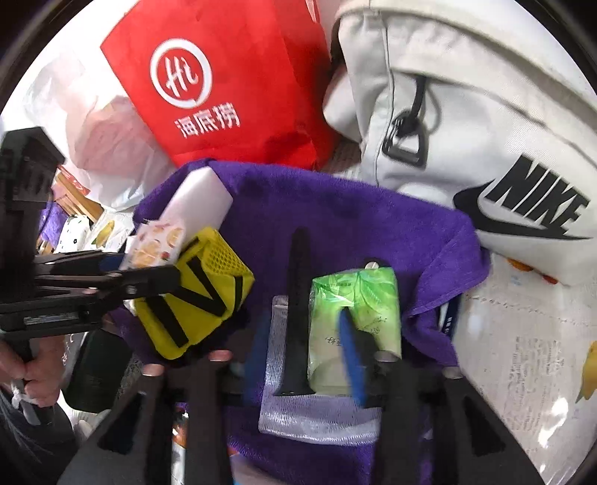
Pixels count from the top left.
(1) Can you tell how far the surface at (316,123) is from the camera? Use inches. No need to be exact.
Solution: 8 inches.
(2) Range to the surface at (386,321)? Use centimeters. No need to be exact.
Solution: 11 centimeters.
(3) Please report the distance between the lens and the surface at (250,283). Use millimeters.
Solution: 169 millimeters.
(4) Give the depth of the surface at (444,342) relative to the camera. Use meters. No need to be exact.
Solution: 0.11 meters.
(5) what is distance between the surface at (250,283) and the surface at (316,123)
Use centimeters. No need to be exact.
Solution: 16 centimeters.
